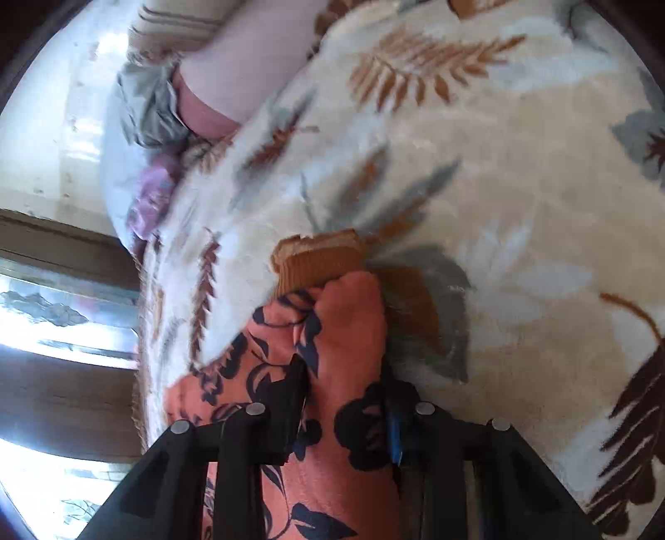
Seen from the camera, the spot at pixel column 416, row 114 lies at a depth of 135 millimetres.
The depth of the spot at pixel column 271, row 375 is 136 millimetres.
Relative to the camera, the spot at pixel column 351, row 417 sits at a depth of 85 millimetres.
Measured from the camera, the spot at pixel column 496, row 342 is 92 millimetres away.
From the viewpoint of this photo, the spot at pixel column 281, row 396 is 86 millimetres away.
